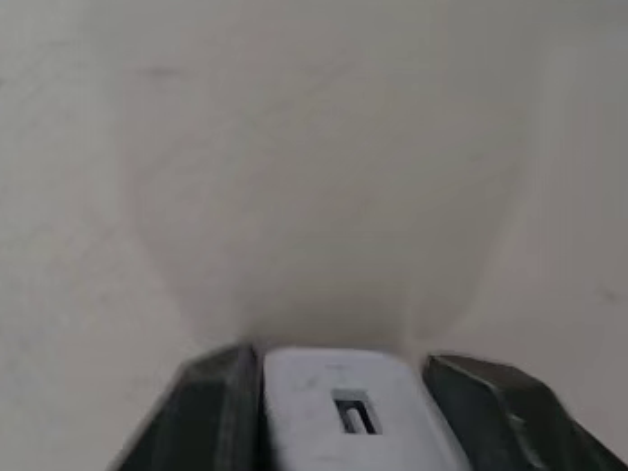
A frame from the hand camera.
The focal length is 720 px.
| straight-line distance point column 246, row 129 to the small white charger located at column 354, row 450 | 4.5cm |
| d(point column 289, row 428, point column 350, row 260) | 3.1cm |
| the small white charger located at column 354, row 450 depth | 7.9cm |
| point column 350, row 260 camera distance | 10.5cm |
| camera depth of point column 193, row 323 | 10.5cm |
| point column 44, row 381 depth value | 10.2cm |
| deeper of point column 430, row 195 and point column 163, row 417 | point column 430, row 195 |
